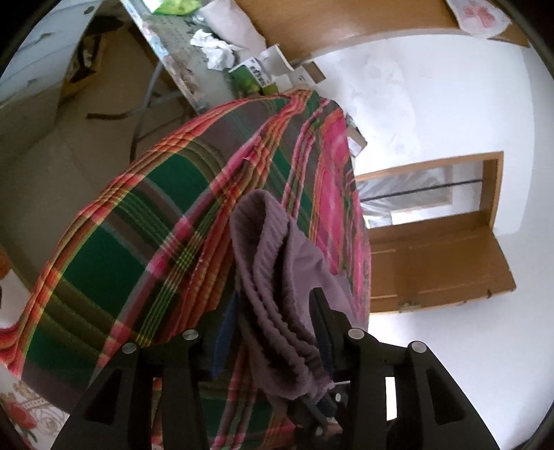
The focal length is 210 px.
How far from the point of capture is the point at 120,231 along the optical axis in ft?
0.300

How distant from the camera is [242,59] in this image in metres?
0.367

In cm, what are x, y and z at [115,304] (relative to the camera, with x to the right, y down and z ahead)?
(-8.1, 3.4, 8.1)

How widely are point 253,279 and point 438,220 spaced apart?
7.986 ft

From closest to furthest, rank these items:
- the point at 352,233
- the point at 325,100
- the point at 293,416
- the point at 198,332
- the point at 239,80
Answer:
the point at 198,332 → the point at 293,416 → the point at 239,80 → the point at 325,100 → the point at 352,233

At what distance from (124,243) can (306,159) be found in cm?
30.8

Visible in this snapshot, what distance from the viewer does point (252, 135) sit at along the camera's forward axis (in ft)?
0.666

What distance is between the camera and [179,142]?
0.139 metres

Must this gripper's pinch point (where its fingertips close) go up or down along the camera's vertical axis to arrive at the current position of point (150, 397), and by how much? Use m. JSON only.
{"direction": "down", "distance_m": 0.025}

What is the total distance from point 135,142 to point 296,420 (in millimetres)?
846

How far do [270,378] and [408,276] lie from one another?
74.21 inches

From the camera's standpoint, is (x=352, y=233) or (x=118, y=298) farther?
(x=352, y=233)

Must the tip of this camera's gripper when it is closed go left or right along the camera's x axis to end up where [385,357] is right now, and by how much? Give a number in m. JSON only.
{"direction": "right", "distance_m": 0.043}

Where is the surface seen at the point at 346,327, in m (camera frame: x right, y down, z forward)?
(0.030, 0.039, 0.083)

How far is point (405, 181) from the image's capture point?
5.652 ft

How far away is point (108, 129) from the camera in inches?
22.19

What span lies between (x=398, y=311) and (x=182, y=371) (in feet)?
5.766

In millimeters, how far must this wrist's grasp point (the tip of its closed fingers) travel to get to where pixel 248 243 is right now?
37

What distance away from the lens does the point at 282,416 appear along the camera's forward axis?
176 millimetres

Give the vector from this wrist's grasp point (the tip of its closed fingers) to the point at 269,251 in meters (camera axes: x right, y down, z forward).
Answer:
(-0.004, -0.026, 0.007)

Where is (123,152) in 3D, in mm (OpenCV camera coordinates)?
(-598, -335, 627)

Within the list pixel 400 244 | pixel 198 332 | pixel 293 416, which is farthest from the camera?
pixel 400 244

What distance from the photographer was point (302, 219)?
0.931 ft

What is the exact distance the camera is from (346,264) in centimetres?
45.9

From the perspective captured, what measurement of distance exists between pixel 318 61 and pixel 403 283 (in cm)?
181.8

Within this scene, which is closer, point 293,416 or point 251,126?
point 293,416

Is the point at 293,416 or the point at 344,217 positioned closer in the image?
the point at 293,416
